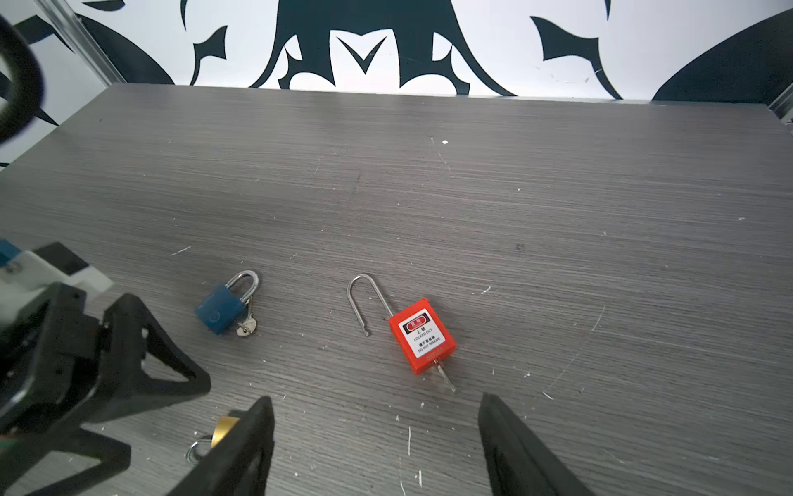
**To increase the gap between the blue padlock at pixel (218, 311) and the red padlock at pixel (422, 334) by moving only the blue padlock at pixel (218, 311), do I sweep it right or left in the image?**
left

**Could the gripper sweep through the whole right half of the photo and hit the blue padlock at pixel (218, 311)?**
no

